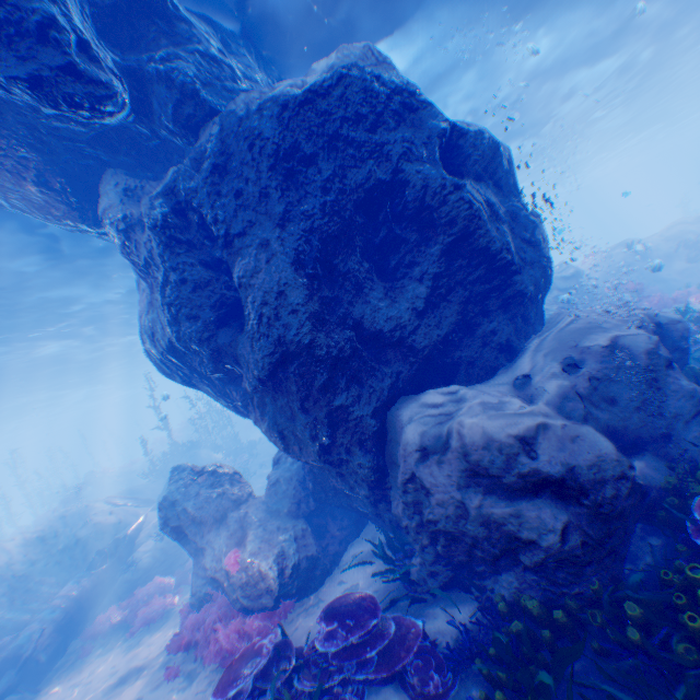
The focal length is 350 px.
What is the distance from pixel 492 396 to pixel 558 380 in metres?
1.21

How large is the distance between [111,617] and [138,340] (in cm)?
2538

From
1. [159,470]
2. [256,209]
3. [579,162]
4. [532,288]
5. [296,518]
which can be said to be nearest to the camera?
[256,209]

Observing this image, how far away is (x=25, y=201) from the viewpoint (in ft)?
25.6

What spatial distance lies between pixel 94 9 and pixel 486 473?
9804 millimetres

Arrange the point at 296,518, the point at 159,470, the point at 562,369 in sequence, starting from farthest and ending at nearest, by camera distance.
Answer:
the point at 159,470, the point at 296,518, the point at 562,369

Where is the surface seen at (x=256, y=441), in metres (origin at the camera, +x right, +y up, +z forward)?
(-8.06, -7.87, 30.17)

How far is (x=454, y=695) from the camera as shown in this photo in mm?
4551

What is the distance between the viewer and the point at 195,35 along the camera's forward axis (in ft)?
22.4

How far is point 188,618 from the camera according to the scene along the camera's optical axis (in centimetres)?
809

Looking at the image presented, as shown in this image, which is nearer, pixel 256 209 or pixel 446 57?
pixel 256 209

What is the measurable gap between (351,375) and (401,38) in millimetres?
11302

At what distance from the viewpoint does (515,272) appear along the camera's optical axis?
7.15 m

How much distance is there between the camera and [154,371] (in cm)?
5375

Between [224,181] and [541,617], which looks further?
[224,181]

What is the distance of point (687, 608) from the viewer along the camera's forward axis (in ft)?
12.2

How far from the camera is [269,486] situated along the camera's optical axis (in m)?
9.69

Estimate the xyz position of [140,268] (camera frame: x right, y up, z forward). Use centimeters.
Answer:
(-485, 189, 810)

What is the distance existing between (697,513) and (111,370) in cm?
4682

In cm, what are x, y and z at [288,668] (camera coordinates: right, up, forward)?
(-95, -489, 537)

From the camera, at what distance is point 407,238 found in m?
7.14

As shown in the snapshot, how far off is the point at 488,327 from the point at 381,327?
8.37 ft

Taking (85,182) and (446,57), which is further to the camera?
(446,57)
